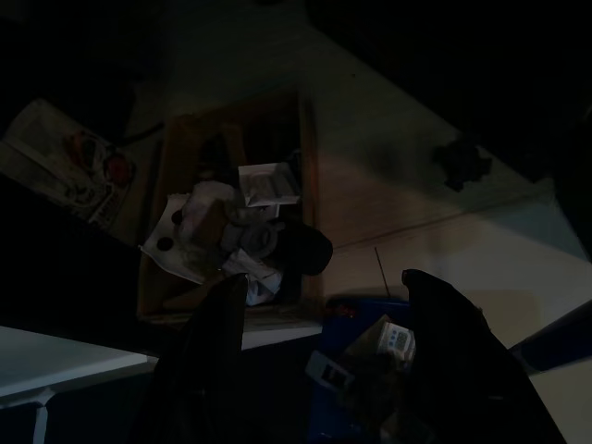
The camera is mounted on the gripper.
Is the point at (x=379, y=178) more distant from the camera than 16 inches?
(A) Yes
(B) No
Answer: A
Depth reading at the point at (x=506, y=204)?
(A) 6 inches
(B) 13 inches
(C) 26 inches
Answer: C
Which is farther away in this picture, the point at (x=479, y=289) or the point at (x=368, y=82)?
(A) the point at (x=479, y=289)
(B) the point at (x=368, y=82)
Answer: B
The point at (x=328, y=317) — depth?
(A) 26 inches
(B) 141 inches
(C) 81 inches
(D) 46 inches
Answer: A
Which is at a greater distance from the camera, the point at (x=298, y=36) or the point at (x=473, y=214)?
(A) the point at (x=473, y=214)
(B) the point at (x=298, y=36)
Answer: B
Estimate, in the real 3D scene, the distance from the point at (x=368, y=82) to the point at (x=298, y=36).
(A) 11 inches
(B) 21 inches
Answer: A
